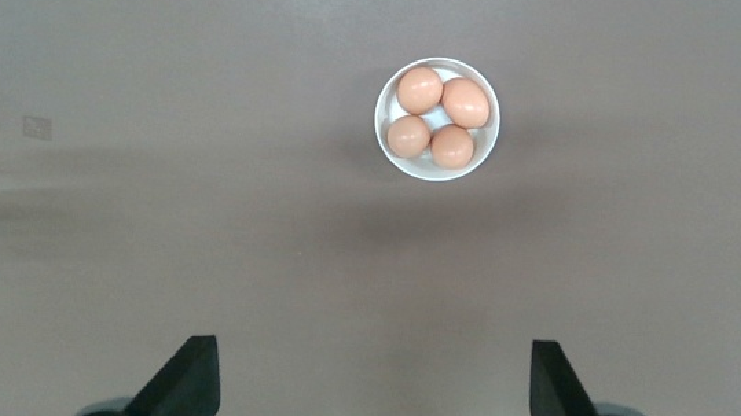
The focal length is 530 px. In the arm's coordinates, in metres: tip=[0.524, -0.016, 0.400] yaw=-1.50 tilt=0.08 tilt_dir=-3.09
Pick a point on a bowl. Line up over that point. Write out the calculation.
Bowl: at (421, 168)
Spot straight below the gripper: (399, 147)
Gap right in the picture: about 0.020 m
Gap up in the picture: about -0.023 m
Picture right, in the arm's axes = (cos(yaw), sin(yaw)) = (cos(-1.50), sin(-1.50)) = (0.071, -0.997)
Picture up, in the arm's axes = (-sin(yaw), cos(yaw)) = (0.997, 0.071)
Move = gap right * picture right + gap up * picture up = 0.020 * (0.071, -0.997) + (-0.023) * (0.997, 0.071) = (-0.022, -0.022) m
New position = tip + move = (0.524, -0.016) + (-0.022, -0.022) = (0.502, -0.038) m
Distance to move = sqrt((-0.022)^2 + (-0.022)^2) = 0.031 m
Lined up before moving (within 0.02 m)? 0.031 >= 0.02, so no
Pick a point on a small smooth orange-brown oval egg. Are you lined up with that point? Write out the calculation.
Small smooth orange-brown oval egg: at (418, 92)
Spot straight below the gripper: (399, 147)
Gap right in the picture: about 0.019 m
Gap up in the picture: about 0.052 m
Picture right, in the arm's axes = (cos(yaw), sin(yaw)) = (cos(-1.50), sin(-1.50)) = (0.071, -0.997)
Picture up, in the arm's axes = (-sin(yaw), cos(yaw)) = (0.997, 0.071)
Move = gap right * picture right + gap up * picture up = 0.019 * (0.071, -0.997) + 0.052 * (0.997, 0.071) = (0.053, -0.015) m
New position = tip + move = (0.524, -0.016) + (0.053, -0.015) = (0.577, -0.031) m
Distance to move = sqrt(0.053^2 + (-0.015)^2) = 0.055 m
Lined up (within 0.02 m)? 0.055 >= 0.02, so no
